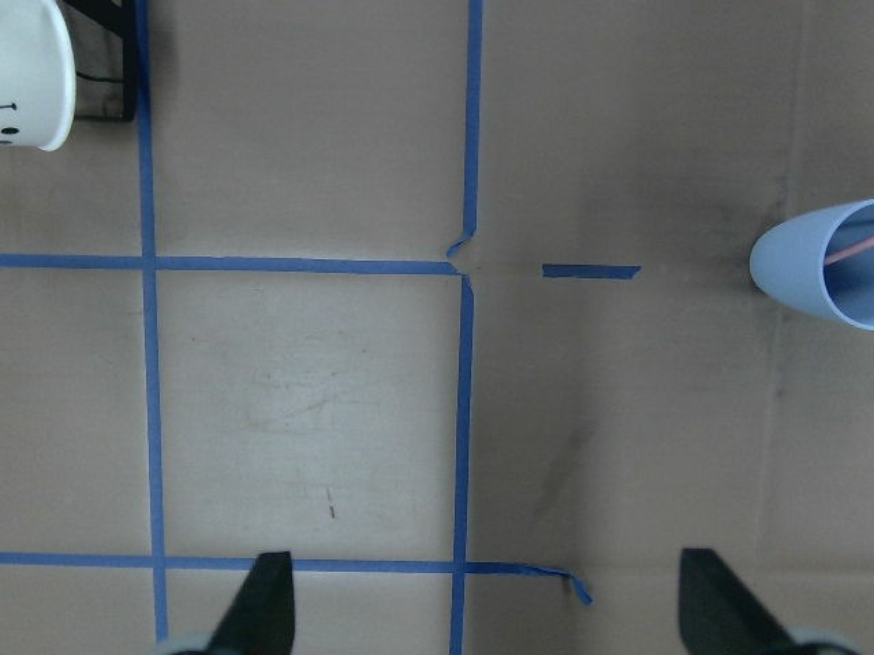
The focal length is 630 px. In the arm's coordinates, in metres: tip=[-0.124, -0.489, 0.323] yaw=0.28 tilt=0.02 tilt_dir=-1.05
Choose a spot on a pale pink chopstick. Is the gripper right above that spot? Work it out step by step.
Pale pink chopstick: pixel (839, 255)
Spot straight below the gripper: (455, 352)
Gap right in the picture ≈ 0.270 m
Gap up in the picture ≈ 0.071 m
Picture right, in the arm's axes = (cos(yaw), sin(yaw)) = (cos(0.28), sin(0.28)) = (0.961, 0.276)
Picture up, in the arm's axes = (-sin(yaw), cos(yaw)) = (-0.276, 0.961)
Move = gap right × picture right + gap up × picture up = 0.270 × (0.961, 0.276) + 0.071 × (-0.276, 0.961) = (0.240, 0.143) m
New position = tip + move = (-0.124, -0.489) + (0.240, 0.143) = (0.116, -0.346) m
Length of the move = √(0.240² + 0.143²) = 0.279 m
Lined up (within 0.02 m)? 0.279 ≥ 0.02, so no
